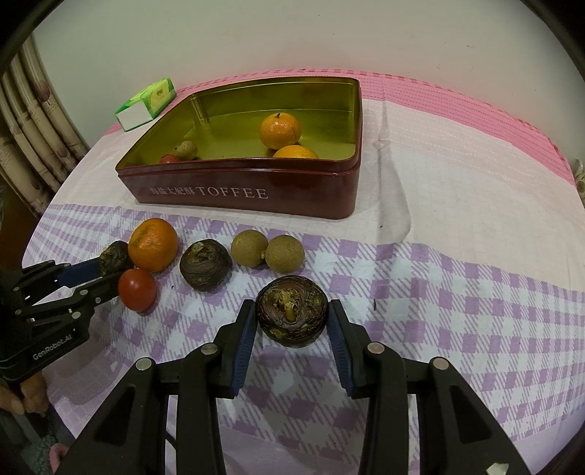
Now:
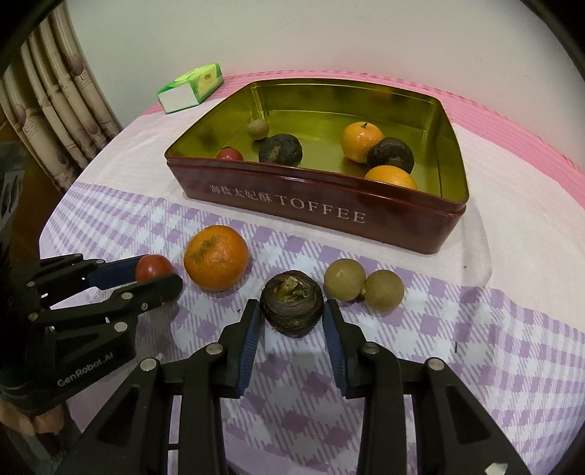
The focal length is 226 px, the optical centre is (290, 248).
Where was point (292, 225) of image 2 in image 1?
[214, 211]
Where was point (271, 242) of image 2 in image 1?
[198, 228]
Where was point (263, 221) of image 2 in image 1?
[192, 212]
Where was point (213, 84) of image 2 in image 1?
[165, 98]
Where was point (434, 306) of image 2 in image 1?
[345, 265]
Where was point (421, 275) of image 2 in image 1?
[329, 238]
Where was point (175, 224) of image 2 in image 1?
[128, 225]
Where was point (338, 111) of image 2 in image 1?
[268, 108]
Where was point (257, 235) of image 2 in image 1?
[188, 224]
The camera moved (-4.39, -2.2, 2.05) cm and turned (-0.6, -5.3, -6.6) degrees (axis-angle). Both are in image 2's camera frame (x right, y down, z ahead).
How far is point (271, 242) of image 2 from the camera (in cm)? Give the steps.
Same point in image 1: (198, 228)
Lens distortion: too large to triangulate
Depth ≈ 15.9 cm
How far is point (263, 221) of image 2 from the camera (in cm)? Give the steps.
Same point in image 1: (192, 212)
Lens distortion: too large to triangulate
Depth ≈ 17.0 cm
